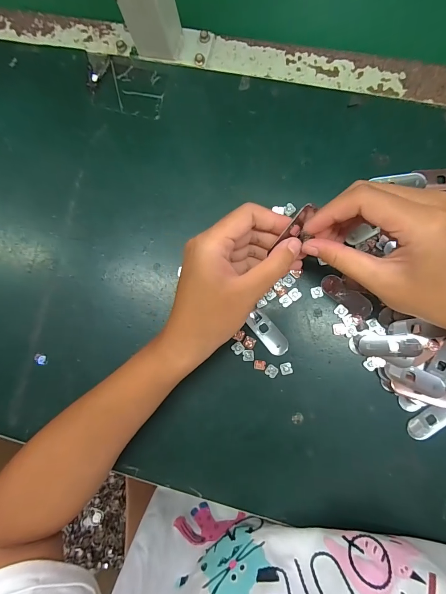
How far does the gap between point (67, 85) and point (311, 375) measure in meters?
0.383

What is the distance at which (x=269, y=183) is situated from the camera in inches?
11.63

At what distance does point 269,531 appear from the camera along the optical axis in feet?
0.858

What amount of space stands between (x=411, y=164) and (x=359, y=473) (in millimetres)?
282

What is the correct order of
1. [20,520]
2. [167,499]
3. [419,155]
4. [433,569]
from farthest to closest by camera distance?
[167,499], [419,155], [20,520], [433,569]

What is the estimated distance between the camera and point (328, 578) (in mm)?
224

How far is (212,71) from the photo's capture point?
31.3 centimetres

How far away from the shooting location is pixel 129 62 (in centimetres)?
32.4

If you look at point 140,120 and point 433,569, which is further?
point 140,120

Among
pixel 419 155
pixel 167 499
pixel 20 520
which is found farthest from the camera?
pixel 167 499

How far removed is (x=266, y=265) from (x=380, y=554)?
0.227 meters

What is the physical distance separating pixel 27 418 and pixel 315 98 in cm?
41.5

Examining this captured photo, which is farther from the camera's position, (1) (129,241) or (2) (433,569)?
(1) (129,241)

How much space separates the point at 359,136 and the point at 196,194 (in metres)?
0.164

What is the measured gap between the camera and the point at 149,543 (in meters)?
0.295

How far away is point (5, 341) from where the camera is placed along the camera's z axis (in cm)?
30.8

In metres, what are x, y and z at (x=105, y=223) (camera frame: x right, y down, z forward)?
(-0.117, -0.074, 0.311)

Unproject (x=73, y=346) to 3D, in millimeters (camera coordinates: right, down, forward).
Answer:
(-145, 48, 303)

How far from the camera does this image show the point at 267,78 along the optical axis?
12.19 inches

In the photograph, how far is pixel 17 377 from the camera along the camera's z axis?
30.4 centimetres

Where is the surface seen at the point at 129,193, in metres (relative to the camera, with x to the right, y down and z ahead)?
(-0.093, -0.103, 0.311)

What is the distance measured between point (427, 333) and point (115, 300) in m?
0.283

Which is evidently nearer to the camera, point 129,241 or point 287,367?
point 287,367
